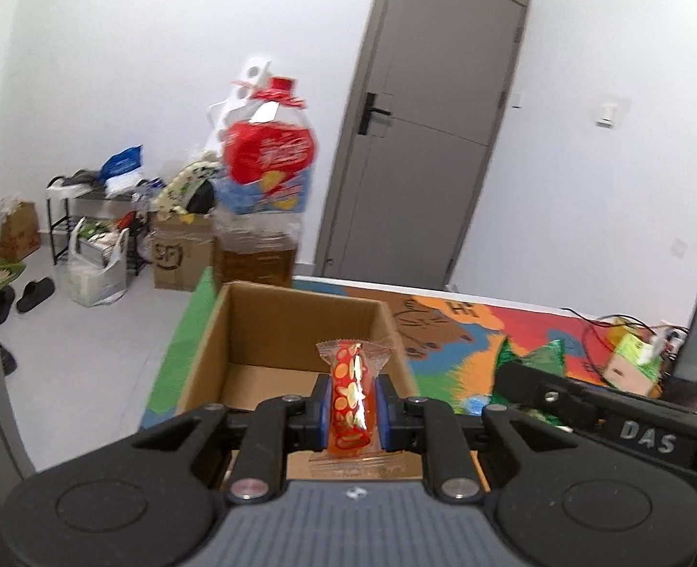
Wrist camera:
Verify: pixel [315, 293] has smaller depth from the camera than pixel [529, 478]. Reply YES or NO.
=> NO.
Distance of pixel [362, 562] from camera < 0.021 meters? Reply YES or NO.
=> NO.
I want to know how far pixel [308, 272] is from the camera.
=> Around 2.102 meters.
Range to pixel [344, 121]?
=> Around 1.718 meters.
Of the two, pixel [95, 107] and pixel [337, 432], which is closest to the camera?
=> Pixel [337, 432].
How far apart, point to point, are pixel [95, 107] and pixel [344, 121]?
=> Around 1.395 meters.
